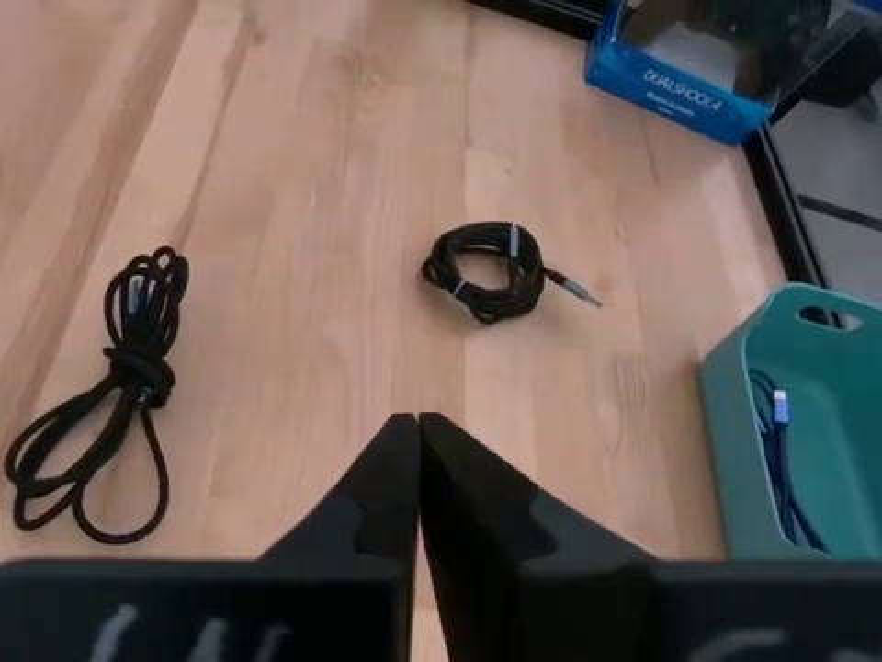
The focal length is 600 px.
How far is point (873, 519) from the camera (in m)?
0.391
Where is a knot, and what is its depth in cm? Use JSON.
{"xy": [142, 368], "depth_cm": 29.2}
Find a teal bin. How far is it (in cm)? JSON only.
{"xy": [857, 374], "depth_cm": 42.0}
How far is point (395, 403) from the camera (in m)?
0.352
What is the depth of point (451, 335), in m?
0.385
